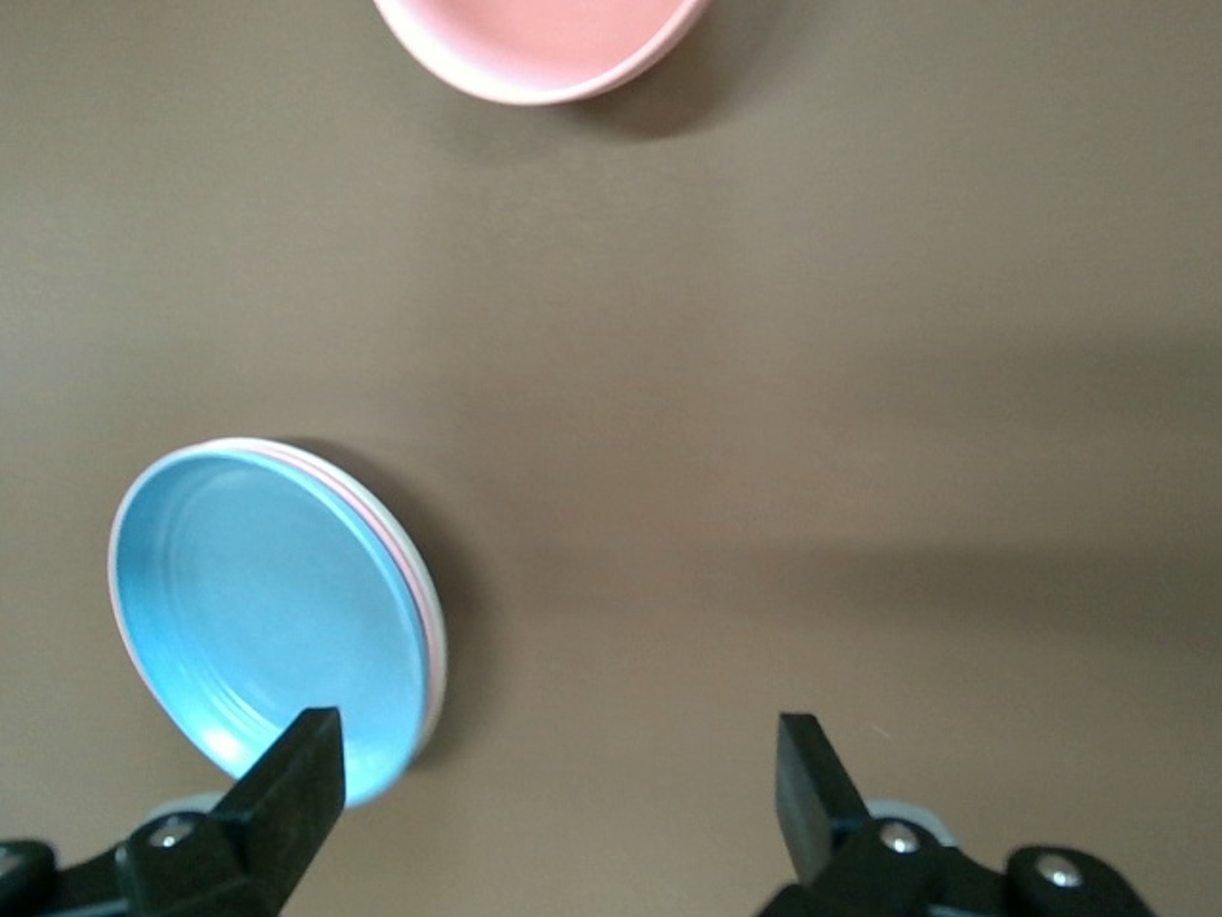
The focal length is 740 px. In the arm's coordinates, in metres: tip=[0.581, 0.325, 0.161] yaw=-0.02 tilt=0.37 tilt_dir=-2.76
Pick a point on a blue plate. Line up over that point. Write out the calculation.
Blue plate: at (264, 606)
Going straight down, the gripper lands at: (718, 508)
Gap right in the image ≈ -0.232 m
Gap up in the image ≈ -0.070 m
Image right, in the arm's axes = (cos(yaw), sin(yaw)) = (cos(-0.02), sin(-0.02)) = (1.000, -0.020)
Image up, in the arm's axes = (-sin(yaw), cos(yaw)) = (0.020, 1.000)
Move = gap right × image right + gap up × image up = -0.232 × (1.000, -0.020) + (-0.070) × (0.020, 1.000) = (-0.233, -0.065) m
New position = tip + move = (0.581, 0.325) + (-0.233, -0.065) = (0.348, 0.260) m
Length of the move = √((-0.233)² + (-0.065)²) = 0.242 m
Lined up before moving (within 0.02 m)? 0.242 ≥ 0.02, so no
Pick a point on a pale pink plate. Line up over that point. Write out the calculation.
Pale pink plate: at (516, 52)
Going straight down, the gripper lands at: (718, 508)
Gap right in the image ≈ -0.081 m
Gap up in the image ≈ 0.179 m
Image right, in the arm's axes = (cos(yaw), sin(yaw)) = (cos(-0.02), sin(-0.02)) = (1.000, -0.020)
Image up, in the arm's axes = (-sin(yaw), cos(yaw)) = (0.020, 1.000)
Move = gap right × image right + gap up × image up = -0.081 × (1.000, -0.020) + 0.179 × (0.020, 1.000) = (-0.077, 0.181) m
New position = tip + move = (0.581, 0.325) + (-0.077, 0.181) = (0.504, 0.506) m
Length of the move = √((-0.077)² + 0.181²) = 0.197 m
Lined up before moving (within 0.02 m)? 0.197 ≥ 0.02, so no
